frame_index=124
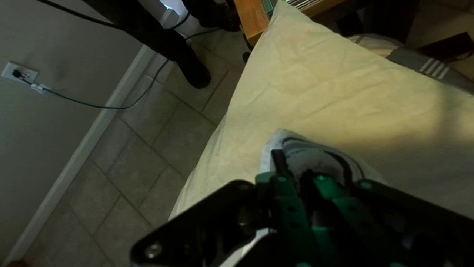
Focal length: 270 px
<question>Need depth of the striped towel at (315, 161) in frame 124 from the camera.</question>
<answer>~6.0 inches</answer>
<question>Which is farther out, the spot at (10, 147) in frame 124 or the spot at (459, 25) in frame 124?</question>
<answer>The spot at (10, 147) in frame 124</answer>
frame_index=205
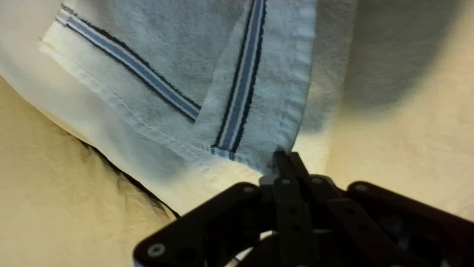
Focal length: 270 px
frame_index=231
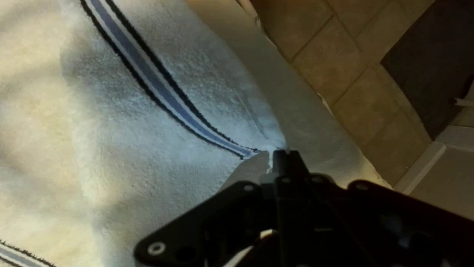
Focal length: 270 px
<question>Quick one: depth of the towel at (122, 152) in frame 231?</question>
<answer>~8.5 inches</answer>
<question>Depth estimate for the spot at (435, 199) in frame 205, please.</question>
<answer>~12.1 inches</answer>
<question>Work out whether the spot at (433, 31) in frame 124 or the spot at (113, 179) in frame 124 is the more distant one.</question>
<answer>The spot at (113, 179) in frame 124</answer>
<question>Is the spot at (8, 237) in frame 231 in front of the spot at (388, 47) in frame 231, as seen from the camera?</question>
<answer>Yes</answer>
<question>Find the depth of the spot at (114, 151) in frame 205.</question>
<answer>~10.9 inches</answer>
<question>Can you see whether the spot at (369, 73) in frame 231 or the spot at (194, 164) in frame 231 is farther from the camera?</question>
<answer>The spot at (369, 73) in frame 231</answer>
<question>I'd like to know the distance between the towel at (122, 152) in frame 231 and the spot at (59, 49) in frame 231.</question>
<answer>~3.3 inches</answer>
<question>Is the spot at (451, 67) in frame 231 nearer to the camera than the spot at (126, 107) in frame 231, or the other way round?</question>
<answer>The spot at (126, 107) in frame 231</answer>
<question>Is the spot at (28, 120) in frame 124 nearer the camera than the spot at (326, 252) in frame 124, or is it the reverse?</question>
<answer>The spot at (326, 252) in frame 124</answer>
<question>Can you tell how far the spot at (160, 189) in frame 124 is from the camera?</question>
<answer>~53.9 inches</answer>
